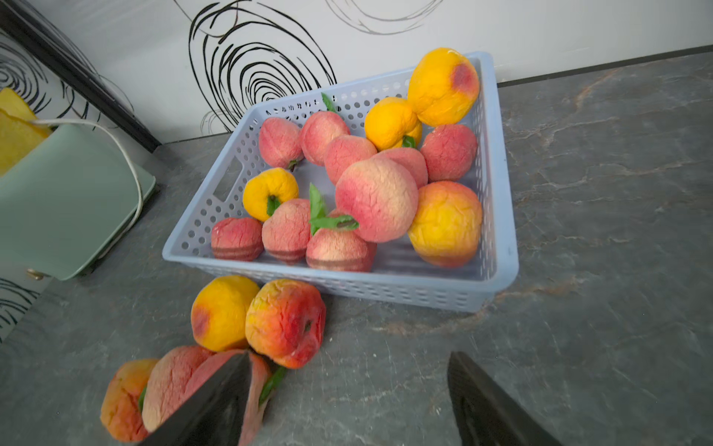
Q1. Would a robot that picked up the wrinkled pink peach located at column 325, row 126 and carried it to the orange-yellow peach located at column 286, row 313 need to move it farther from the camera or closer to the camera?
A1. closer

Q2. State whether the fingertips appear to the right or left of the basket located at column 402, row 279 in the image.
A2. left

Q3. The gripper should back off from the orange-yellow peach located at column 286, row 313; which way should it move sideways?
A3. right

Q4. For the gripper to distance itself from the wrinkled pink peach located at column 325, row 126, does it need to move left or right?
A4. right

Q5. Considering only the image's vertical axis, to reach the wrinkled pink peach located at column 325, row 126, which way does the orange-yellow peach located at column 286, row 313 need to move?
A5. up

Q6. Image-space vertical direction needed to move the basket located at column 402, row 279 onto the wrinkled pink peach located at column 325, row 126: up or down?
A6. up

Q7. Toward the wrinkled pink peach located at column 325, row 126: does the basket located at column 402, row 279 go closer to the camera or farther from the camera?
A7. farther

